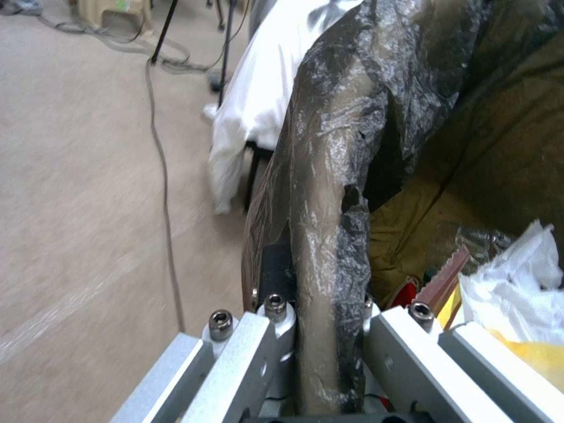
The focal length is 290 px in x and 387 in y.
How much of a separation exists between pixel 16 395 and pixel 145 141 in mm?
701

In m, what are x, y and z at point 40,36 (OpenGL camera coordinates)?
(-1.048, 0.588, -1.238)

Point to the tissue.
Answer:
[511, 282]

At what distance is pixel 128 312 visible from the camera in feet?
2.119

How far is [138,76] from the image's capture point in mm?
1309

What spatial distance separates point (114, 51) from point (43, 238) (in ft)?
3.170

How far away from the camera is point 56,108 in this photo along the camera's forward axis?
98.8 centimetres

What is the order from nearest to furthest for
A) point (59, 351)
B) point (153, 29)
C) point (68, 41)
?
1. point (59, 351)
2. point (68, 41)
3. point (153, 29)

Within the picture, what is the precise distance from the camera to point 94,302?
0.634 meters

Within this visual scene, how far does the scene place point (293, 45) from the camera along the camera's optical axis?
23.81 inches

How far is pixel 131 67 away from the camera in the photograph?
1336 mm

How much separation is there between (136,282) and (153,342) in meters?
0.133

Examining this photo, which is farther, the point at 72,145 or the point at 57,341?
the point at 72,145

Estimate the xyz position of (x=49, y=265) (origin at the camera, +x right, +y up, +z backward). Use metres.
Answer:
(-0.530, -0.086, -0.649)

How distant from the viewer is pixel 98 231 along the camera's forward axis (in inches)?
29.38

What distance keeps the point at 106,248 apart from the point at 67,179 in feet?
0.780

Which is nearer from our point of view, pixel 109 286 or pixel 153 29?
pixel 109 286

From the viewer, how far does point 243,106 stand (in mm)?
679

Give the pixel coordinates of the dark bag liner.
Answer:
(329, 194)
